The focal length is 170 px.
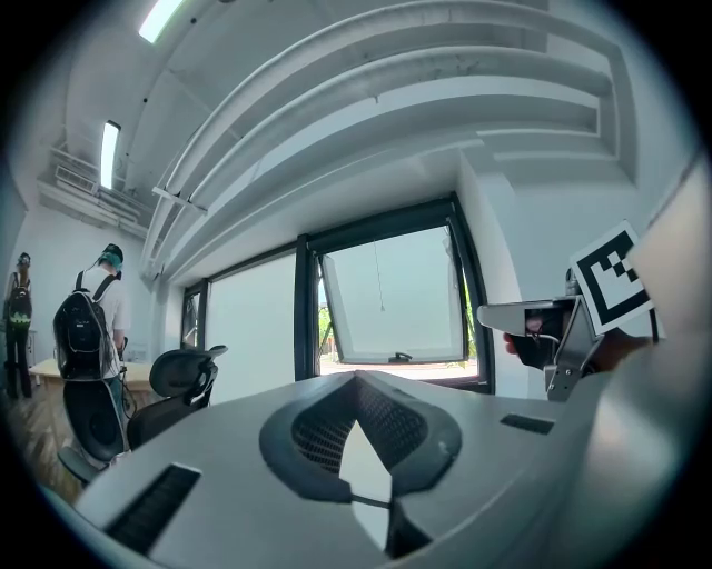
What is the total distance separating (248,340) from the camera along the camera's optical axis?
1.308 meters

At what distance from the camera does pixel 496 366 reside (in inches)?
19.76

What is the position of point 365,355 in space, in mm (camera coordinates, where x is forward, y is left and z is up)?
(1093, -58, -488)

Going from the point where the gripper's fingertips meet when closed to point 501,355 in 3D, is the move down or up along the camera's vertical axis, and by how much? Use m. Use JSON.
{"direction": "down", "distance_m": 0.204}

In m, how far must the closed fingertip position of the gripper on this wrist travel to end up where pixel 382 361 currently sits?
1.030

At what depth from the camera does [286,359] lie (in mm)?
1109

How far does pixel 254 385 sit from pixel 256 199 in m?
1.514

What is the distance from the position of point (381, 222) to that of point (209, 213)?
131.4 centimetres

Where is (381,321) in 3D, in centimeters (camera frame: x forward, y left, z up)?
(102.7, -15.1, -23.8)

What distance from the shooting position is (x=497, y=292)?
0.478 m

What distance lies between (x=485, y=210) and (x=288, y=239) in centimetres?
111.8

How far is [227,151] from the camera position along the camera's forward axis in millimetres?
605

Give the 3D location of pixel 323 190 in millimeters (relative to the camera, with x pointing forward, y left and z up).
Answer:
(704, 154, 428)

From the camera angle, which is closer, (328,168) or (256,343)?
(328,168)

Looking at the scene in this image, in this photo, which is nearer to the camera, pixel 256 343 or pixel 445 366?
pixel 445 366

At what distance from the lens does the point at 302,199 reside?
2.440ft

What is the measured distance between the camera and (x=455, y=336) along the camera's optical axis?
34.27 inches

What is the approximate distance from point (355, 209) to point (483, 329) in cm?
83.5

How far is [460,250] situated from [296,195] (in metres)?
0.828

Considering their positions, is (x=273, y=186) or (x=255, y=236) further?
(x=255, y=236)

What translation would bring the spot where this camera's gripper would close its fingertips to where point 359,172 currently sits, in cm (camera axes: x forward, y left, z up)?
(51.4, -0.4, 51.6)

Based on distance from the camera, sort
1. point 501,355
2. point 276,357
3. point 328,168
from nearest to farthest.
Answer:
1. point 501,355
2. point 328,168
3. point 276,357

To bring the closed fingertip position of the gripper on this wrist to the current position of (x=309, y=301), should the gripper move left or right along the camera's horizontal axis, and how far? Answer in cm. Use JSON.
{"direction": "left", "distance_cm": 28.4}

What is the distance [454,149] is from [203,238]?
2012 mm

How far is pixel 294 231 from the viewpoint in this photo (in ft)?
3.335

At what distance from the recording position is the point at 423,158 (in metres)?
0.543

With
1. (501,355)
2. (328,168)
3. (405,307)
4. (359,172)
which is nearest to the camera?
(501,355)
